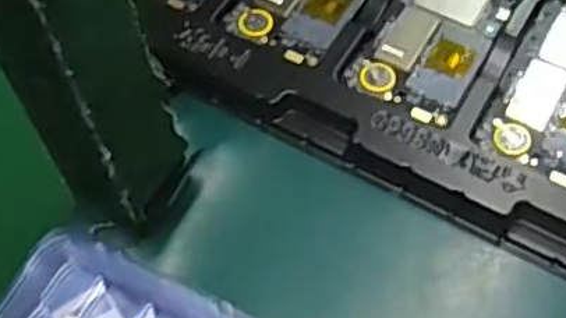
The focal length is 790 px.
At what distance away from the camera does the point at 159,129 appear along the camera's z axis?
36.3 centimetres

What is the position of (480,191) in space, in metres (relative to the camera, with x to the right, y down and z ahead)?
(0.103, 0.017, 0.408)

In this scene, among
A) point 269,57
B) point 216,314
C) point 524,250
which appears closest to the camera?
point 216,314

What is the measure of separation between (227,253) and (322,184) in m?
0.07

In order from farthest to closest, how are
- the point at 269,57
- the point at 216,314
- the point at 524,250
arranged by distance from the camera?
the point at 269,57 → the point at 524,250 → the point at 216,314

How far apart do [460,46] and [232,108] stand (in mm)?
141

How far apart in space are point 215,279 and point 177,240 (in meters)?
0.03

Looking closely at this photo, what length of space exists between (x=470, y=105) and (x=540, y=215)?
0.07 m

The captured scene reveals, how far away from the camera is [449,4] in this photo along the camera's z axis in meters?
0.48

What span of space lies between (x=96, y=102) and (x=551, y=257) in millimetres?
243

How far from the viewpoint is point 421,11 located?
1.566 ft

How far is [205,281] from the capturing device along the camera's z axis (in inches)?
15.93

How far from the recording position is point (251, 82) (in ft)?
1.45

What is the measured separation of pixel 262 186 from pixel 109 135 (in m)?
0.12

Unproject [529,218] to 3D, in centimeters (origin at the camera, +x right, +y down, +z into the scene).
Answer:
(12.9, 3.1, 40.6)

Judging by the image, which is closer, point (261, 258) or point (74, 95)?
point (74, 95)

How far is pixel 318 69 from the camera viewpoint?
0.45m

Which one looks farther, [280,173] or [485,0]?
[485,0]

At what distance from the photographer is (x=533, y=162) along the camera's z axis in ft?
1.39

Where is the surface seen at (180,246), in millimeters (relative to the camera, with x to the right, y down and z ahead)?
(-53, 45, 409)

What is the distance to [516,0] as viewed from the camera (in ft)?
1.57

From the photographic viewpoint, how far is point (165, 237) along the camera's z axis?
0.42 meters

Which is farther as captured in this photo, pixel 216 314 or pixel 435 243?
pixel 435 243
